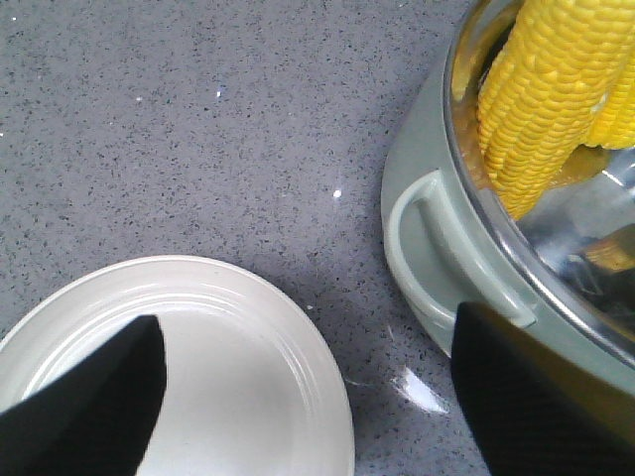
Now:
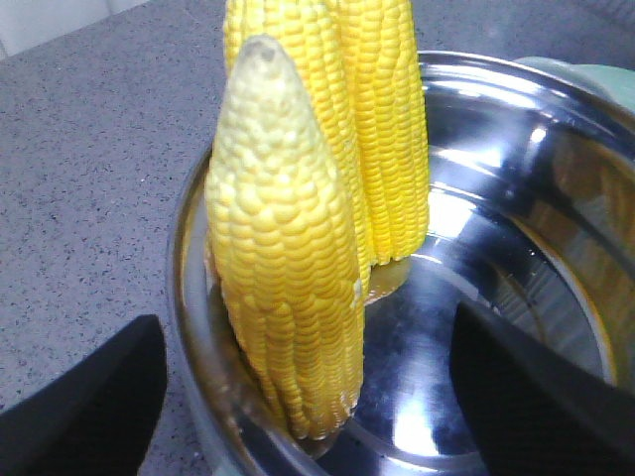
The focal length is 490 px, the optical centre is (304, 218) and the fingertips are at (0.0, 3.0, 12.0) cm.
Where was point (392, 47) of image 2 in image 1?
out of view
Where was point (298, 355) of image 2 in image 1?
[529, 126]
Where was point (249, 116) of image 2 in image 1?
out of view
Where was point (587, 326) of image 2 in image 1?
out of view
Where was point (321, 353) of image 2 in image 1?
[545, 136]
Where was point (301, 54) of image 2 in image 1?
out of view
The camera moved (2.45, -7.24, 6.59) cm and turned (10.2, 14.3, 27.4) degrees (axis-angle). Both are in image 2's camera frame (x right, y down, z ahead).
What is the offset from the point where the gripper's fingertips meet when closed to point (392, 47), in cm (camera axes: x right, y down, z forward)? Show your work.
In image 1: out of view, so can't triangulate
Depth by eye ≈ 19.5 cm
Right of the camera = (x - centre x) × depth / focal length = (392 - 304) × 19.5 / 490 = 3.5 cm
Down from the camera = (y - centre y) × depth / focal length = (47 - 218) × 19.5 / 490 = -6.8 cm
From the fingertips = (right, down, depth) - fingertips = (3.5, -6.8, 19.5) - (0.0, 3.0, 12.0) = (3.5, -9.8, 7.5) cm
If I closed now, would that point be between the fingertips? no
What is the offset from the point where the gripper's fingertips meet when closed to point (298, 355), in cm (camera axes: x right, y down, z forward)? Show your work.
In image 1: (529, 126)
Lens distortion: small
Without the rotation = (529, 126) rotated by (-10.2, -14.3, -27.4) degrees = (353, 158)
Disparity in y = 158 - 355 = -197 px
Pixels from centre = 158 - 218 = -60 px
Depth = (focal length × move down - pixels from centre × move ahead) / disparity = (490 × (-7.24) - (-60) × 6.59) / (-197) = (-3547.6 - (-395.4)) / (-197) = -3152.2 / (-197) = 16.0 cm
Right of the camera = (x - centre x) × depth / focal length = (298 - 304) × 16.0 / 490 = -0.2 cm
Down from the camera = (y - centre y) × depth / focal length = (355 - 218) × 16.0 / 490 = 4.5 cm
From the fingertips = (right, down, depth) - fingertips = (-0.2, 4.5, 16.0) - (0.0, 3.0, 12.0) = (-0.2, 1.5, 4.0) cm
If I closed now, would that point be between the fingertips? no
